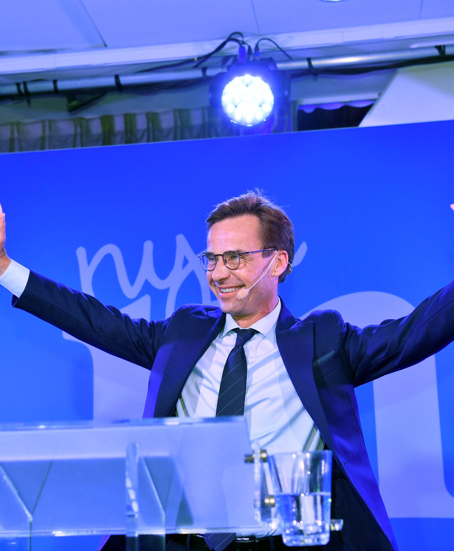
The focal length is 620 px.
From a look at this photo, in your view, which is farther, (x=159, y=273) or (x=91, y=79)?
(x=91, y=79)

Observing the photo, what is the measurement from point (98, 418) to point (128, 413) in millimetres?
145

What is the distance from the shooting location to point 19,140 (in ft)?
14.0

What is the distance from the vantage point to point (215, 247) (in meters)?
2.34

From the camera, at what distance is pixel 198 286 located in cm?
309

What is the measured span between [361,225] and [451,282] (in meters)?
1.15

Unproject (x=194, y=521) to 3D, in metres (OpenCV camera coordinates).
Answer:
(-0.07, 0.53, 1.35)

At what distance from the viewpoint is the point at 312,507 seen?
128 cm

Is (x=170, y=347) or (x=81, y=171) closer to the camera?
(x=170, y=347)

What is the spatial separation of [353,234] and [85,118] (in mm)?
2174

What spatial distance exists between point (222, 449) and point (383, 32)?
9.76 ft

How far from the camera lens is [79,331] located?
2285 millimetres

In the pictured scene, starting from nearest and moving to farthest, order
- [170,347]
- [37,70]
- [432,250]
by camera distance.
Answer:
[170,347]
[432,250]
[37,70]

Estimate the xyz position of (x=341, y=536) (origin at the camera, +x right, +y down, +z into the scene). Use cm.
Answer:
(34, 79, 188)

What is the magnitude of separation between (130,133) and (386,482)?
2728 mm

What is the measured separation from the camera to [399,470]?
2.77 m

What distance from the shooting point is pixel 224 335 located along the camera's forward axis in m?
2.30

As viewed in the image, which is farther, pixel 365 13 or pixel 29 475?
pixel 365 13

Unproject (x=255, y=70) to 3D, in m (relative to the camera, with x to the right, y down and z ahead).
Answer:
(0.15, -1.08, 3.29)

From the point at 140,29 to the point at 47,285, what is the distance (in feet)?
6.34

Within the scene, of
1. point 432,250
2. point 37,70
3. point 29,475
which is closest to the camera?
point 29,475

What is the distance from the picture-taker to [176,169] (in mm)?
3297

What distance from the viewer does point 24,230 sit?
330 cm
